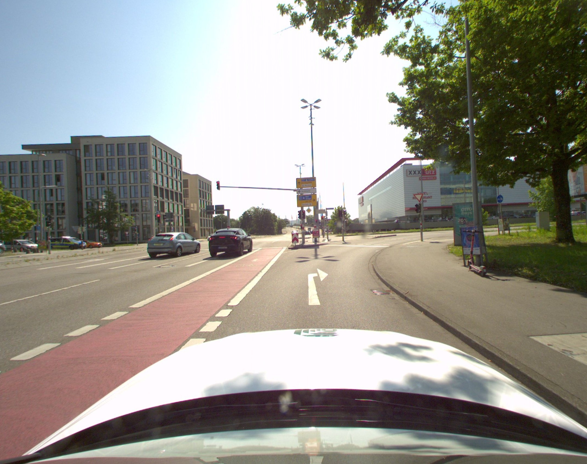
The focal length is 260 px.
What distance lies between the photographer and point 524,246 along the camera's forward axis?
1145 centimetres

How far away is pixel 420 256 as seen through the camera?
11.2m

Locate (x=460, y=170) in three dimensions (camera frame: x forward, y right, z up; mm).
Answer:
(15316, 10210, 3659)

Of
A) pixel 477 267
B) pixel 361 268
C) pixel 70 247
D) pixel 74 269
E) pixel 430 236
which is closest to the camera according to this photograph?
pixel 477 267

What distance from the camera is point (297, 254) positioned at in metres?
15.7

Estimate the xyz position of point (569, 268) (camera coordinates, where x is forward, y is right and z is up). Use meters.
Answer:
(6.09, 6.88, -0.89)

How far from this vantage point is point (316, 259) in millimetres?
13114

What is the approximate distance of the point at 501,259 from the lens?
27.3 ft

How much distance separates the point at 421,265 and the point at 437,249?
5.20 metres

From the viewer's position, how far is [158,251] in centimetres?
1585

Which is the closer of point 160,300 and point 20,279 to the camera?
point 160,300

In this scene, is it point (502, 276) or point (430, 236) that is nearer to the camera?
point (502, 276)

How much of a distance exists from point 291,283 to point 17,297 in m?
6.85

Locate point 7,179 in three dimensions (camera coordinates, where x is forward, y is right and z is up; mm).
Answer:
(70149, -69745, 12746)

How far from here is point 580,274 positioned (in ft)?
17.8

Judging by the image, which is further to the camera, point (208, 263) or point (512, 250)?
point (208, 263)

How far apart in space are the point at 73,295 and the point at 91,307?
5.94ft

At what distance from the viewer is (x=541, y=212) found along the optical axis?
1901 cm

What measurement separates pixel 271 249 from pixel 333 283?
43.9 feet

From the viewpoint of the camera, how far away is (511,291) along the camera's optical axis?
5.15 meters

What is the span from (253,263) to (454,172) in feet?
42.3

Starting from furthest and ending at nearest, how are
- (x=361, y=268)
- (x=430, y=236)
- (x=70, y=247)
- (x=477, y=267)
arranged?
(x=70, y=247)
(x=430, y=236)
(x=361, y=268)
(x=477, y=267)

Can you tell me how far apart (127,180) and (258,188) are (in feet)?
188
